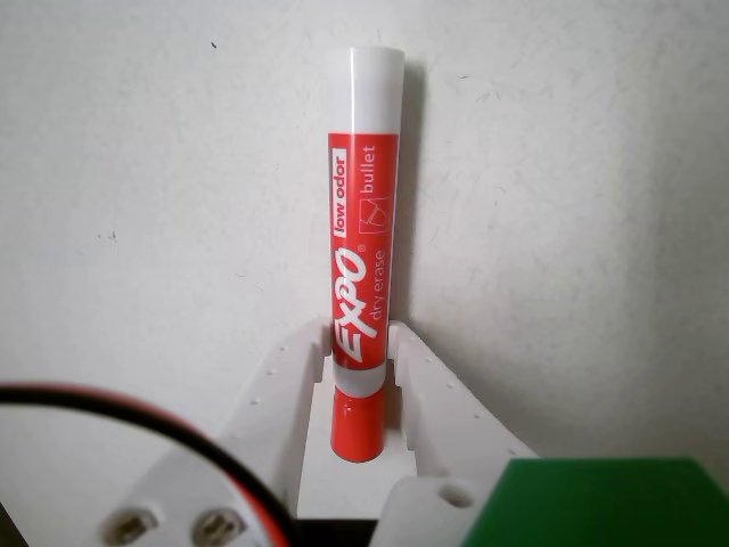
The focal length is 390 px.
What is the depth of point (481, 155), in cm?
10.0
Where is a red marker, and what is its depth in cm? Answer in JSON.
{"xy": [366, 74], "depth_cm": 9.2}
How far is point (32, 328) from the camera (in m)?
0.173
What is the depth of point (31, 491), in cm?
22.6
